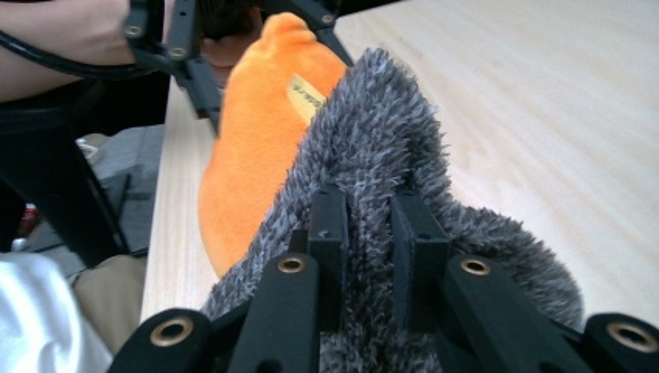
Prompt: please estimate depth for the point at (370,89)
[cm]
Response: ~9.5 centimeters

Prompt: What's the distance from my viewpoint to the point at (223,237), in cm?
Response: ~13.2 centimeters

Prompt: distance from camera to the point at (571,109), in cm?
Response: ~27.7 centimeters

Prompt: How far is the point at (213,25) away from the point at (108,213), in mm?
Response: ~396 millimeters

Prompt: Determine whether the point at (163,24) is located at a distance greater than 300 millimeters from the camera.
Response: No

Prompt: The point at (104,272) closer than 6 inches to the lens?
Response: No

